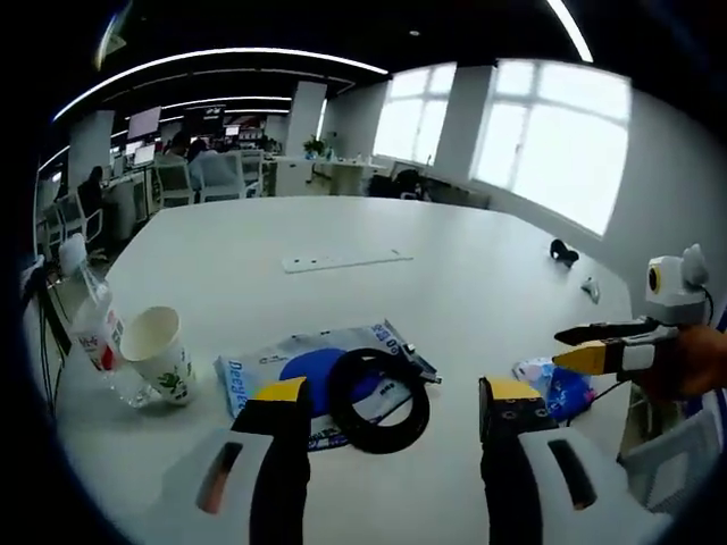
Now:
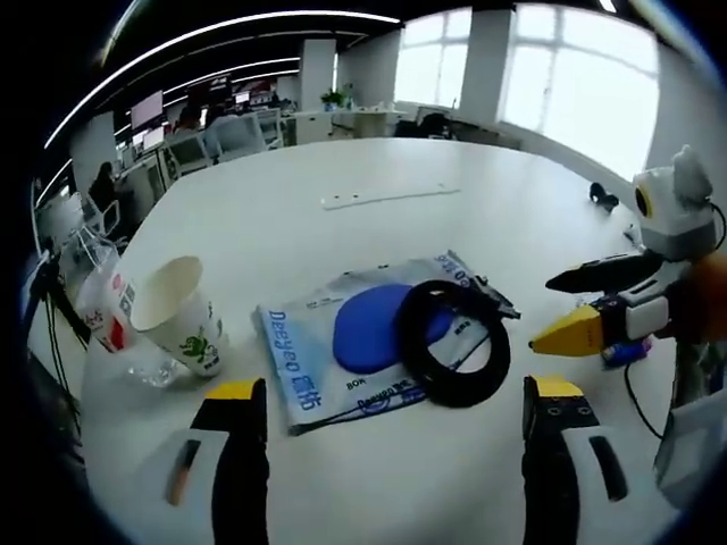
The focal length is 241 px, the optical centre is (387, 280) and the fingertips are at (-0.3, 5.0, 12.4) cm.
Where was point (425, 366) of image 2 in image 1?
[350, 419]
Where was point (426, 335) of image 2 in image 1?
[352, 394]
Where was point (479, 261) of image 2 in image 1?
[413, 329]
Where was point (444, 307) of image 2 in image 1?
[372, 371]
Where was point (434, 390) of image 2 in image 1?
[355, 437]
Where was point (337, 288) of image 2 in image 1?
[285, 349]
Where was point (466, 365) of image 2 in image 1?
[387, 420]
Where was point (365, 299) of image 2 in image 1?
[306, 359]
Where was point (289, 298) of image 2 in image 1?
[245, 351]
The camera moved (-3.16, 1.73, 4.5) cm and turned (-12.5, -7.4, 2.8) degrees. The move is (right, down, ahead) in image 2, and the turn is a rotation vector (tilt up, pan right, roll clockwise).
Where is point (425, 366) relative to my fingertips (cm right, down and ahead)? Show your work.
Match in image 1: (350, 419)
Lens distortion: too large to triangulate
Depth ~ 16.7 cm
Right of the camera ~ 2.8 cm
Down from the camera ~ 6.3 cm
Offset = (right, down, depth) - fingertips = (2.8, 6.3, 16.7) - (-0.3, 5.0, 12.4) = (3.1, 1.3, 4.3) cm
Would closing now pinch that exact spot? no
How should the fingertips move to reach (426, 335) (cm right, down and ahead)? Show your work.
Match in image 1: (352, 394)
Lens distortion: too large to triangulate
Depth ~ 19.3 cm
Right of the camera ~ 3.2 cm
Down from the camera ~ 4.6 cm
Offset = (right, down, depth) - fingertips = (3.2, 4.6, 19.3) - (-0.3, 5.0, 12.4) = (3.5, -0.4, 6.9) cm
Would closing now pinch that exact spot? no
